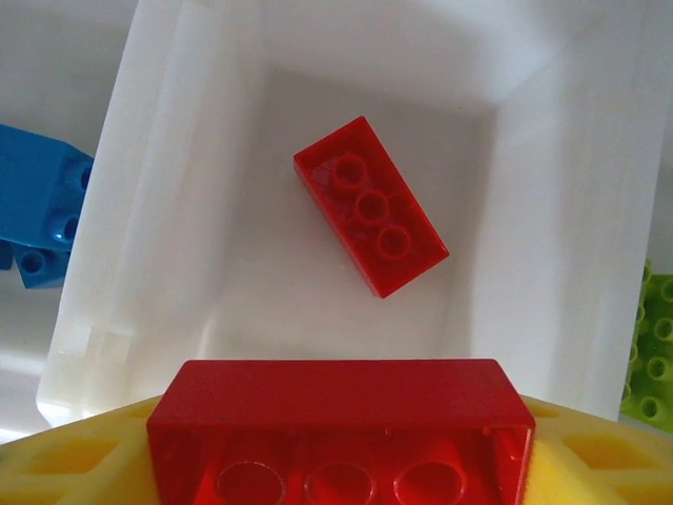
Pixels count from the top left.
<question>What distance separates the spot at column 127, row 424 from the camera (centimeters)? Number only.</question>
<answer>7.4</answer>
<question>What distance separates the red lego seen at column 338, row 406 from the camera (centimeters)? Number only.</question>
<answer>6.8</answer>
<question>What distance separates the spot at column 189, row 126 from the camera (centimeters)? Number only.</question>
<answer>10.3</answer>
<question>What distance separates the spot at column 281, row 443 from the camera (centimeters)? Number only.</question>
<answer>6.6</answer>
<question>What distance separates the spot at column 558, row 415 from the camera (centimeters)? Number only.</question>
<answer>7.7</answer>
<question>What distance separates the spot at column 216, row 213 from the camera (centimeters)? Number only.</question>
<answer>15.4</answer>
